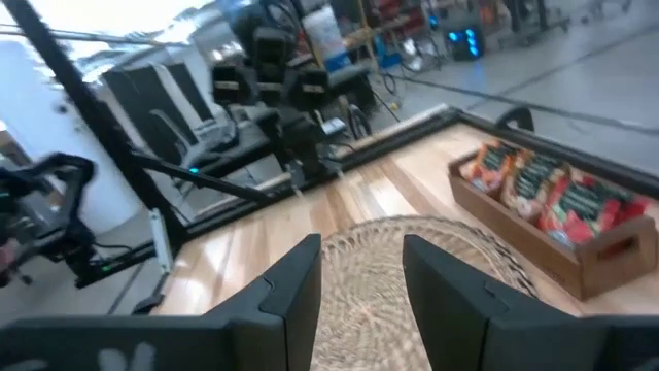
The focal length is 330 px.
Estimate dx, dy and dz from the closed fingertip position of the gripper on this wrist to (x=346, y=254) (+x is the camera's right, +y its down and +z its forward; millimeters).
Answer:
(13, 84, 406)

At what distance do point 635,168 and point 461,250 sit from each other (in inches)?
9.51

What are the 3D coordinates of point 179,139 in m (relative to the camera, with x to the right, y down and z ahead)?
(-1.435, -0.450, 3.165)

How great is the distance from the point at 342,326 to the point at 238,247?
35.3 cm

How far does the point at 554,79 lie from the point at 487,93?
1.889 feet

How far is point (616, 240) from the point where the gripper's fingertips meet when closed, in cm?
29.7

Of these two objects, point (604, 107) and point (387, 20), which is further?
point (387, 20)

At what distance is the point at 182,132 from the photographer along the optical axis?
10.558 feet

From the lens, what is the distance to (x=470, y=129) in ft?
2.443

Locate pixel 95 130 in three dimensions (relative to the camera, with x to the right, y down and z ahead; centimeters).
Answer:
(-47.7, -11.5, 67.0)

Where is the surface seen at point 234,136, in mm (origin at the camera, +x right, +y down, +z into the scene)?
(-359, -188, 1243)

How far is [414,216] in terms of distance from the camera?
529 mm

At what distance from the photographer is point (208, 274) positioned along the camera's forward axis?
628mm

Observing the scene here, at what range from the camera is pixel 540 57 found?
3.754 m

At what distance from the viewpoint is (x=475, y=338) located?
0.209 feet

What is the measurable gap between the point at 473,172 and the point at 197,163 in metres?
0.922

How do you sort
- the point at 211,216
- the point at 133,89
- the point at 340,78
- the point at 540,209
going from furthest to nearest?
the point at 133,89 → the point at 340,78 → the point at 211,216 → the point at 540,209

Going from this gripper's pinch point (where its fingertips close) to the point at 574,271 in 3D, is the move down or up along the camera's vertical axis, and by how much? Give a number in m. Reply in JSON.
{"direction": "down", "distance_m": 0.059}

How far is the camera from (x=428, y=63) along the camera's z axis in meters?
5.285

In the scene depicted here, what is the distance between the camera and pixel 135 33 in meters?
3.941

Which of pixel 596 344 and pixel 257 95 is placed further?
pixel 257 95

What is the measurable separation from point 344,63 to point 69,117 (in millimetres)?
3652

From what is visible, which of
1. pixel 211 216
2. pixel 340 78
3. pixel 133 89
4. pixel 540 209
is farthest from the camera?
pixel 133 89

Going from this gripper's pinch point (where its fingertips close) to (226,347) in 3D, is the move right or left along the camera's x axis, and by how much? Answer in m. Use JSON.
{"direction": "left", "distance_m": 0.022}

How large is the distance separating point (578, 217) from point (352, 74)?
947 millimetres

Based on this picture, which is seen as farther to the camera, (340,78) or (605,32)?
(605,32)

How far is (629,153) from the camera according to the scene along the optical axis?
1.803m
